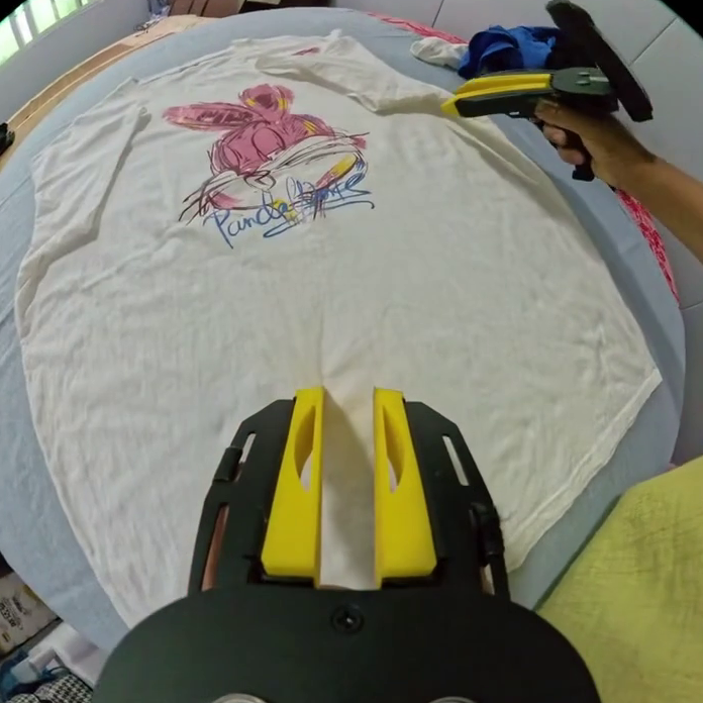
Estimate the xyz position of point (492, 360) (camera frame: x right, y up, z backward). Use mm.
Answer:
(108, -4, -204)

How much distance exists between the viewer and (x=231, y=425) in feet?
0.540

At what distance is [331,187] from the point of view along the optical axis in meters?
0.225

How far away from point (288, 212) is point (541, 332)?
234 mm

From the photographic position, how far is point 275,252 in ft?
0.658

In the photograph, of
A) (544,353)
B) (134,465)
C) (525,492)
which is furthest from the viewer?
(544,353)

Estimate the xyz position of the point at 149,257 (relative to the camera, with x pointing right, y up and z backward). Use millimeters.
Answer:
(-156, 80, -187)

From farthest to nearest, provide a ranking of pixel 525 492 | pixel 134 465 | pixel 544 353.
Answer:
pixel 544 353 → pixel 525 492 → pixel 134 465

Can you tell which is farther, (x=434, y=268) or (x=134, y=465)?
(x=434, y=268)

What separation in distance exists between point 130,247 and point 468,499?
278 millimetres

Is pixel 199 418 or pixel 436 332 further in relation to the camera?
pixel 436 332

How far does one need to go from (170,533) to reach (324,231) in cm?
24.3

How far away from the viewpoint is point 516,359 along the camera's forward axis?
0.208 meters

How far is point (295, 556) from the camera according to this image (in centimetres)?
5.5

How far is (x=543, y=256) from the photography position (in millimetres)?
246

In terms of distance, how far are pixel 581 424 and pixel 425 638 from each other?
0.854ft

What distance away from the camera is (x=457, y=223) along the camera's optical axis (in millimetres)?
235

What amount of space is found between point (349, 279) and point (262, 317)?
0.067 metres

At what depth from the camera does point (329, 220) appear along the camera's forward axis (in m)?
0.214

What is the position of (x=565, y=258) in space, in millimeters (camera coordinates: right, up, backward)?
(230, 110, -253)

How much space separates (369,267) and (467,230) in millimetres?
105

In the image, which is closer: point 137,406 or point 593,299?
point 137,406

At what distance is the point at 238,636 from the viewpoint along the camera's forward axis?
33 mm
